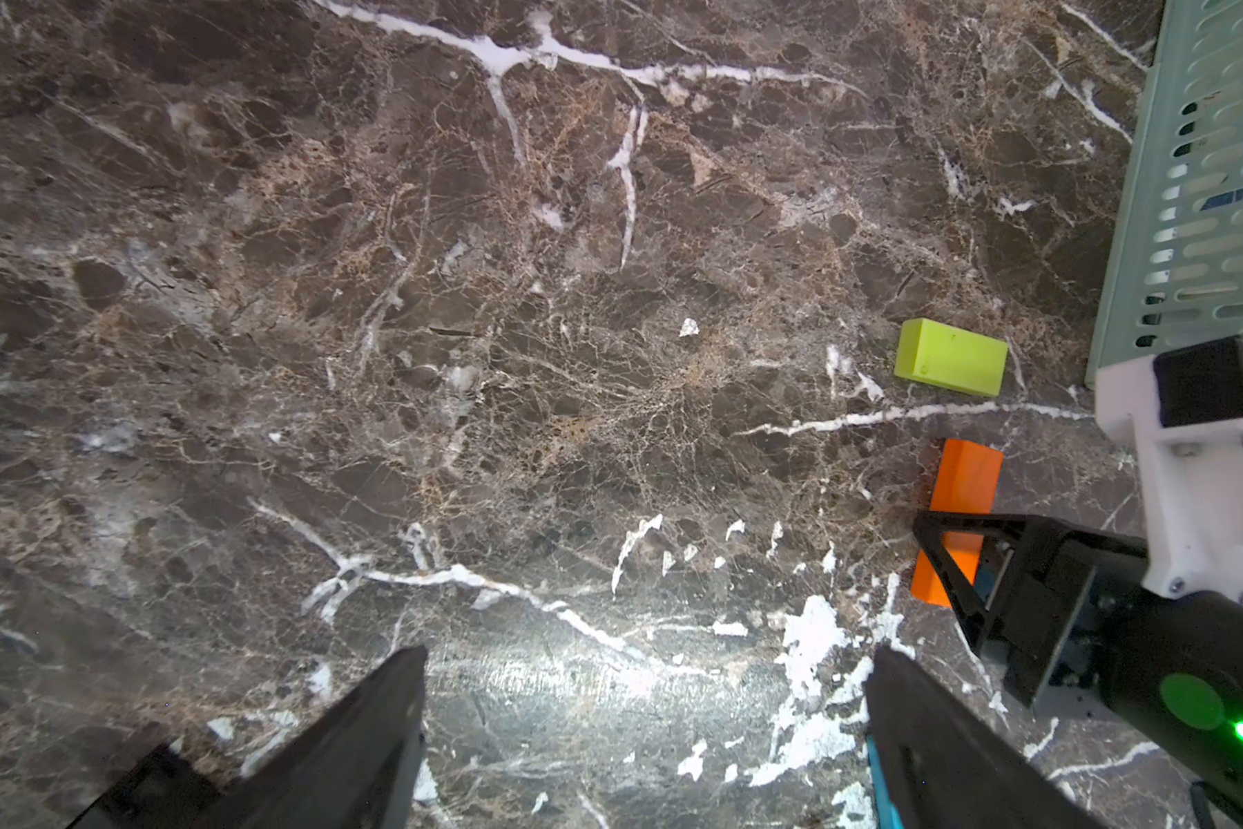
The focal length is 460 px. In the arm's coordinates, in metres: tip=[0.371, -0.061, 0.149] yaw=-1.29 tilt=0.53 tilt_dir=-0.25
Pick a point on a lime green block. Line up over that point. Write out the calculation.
Lime green block: at (950, 358)
Spot straight below the gripper: (569, 520)
Offset right in the image ≈ 0.207 m
Offset up in the image ≈ 0.077 m
Image right, in the arm's axes = (cos(yaw), sin(yaw)) = (cos(-1.29), sin(-1.29)) = (0.277, -0.961)
Image up, in the arm's axes = (-sin(yaw), cos(yaw)) = (0.961, 0.277)
Move = offset right * image right + offset up * image up = 0.207 * (0.277, -0.961) + 0.077 * (0.961, 0.277) = (0.131, -0.178) m
New position = tip + move = (0.371, -0.061) + (0.131, -0.178) = (0.502, -0.239) m
Length of the move = sqrt(0.131^2 + (-0.178)^2) = 0.221 m
Lined up to begin with (within 0.02 m)? 0.221 >= 0.02, so no
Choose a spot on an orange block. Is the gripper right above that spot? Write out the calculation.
Orange block: at (969, 464)
Spot straight below the gripper: (569, 520)
Offset right in the image ≈ 0.222 m
Offset up in the image ≈ 0.021 m
Image right, in the arm's axes = (cos(yaw), sin(yaw)) = (cos(-1.29), sin(-1.29)) = (0.277, -0.961)
Image up, in the arm's axes = (-sin(yaw), cos(yaw)) = (0.961, 0.277)
Move = offset right * image right + offset up * image up = 0.222 * (0.277, -0.961) + 0.021 * (0.961, 0.277) = (0.082, -0.208) m
New position = tip + move = (0.371, -0.061) + (0.082, -0.208) = (0.453, -0.269) m
Length of the move = sqrt(0.082^2 + (-0.208)^2) = 0.224 m
Lined up (within 0.02 m)? 0.224 >= 0.02, so no
